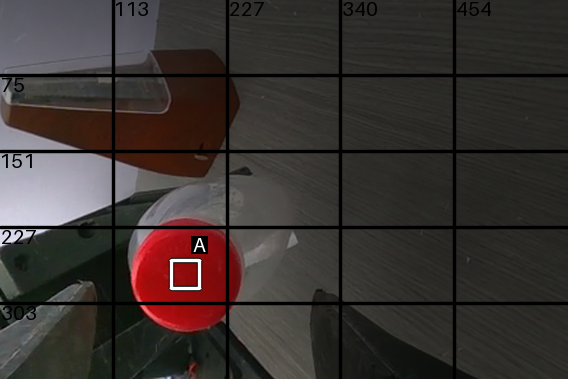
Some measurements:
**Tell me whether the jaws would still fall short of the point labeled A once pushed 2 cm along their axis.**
no

